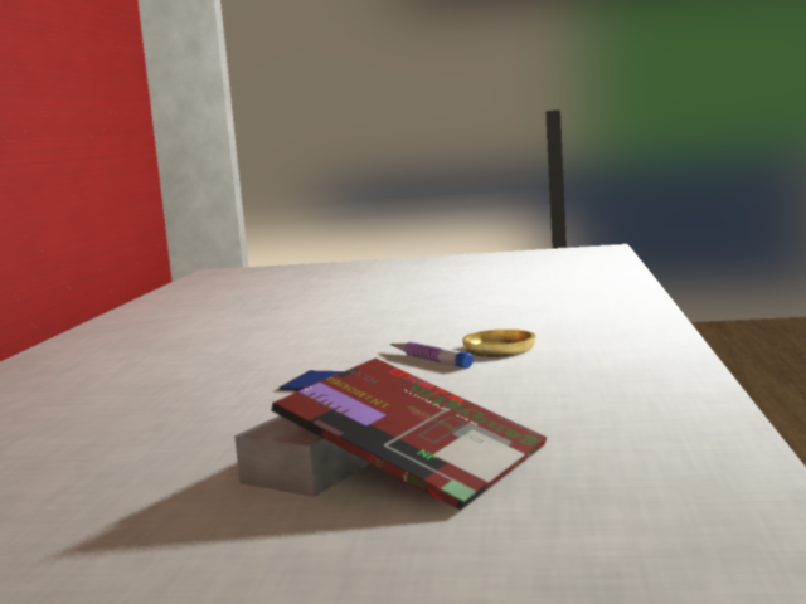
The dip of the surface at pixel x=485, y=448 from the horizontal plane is 19°.
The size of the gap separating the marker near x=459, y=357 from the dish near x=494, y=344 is 0.023 m.
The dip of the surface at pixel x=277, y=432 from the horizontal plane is 0°.
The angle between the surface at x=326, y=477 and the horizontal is 90°.
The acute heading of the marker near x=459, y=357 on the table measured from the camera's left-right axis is 52°.
